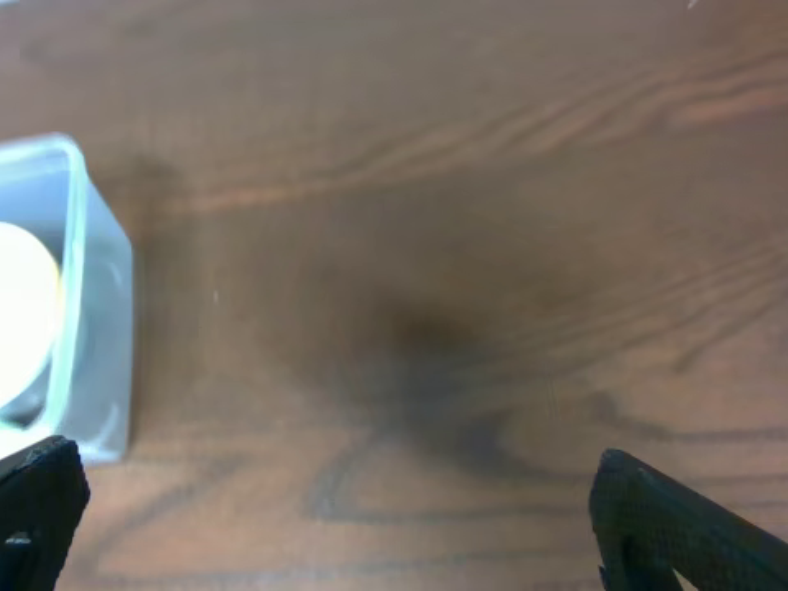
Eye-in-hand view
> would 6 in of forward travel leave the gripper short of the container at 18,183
yes
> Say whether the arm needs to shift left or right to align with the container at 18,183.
left
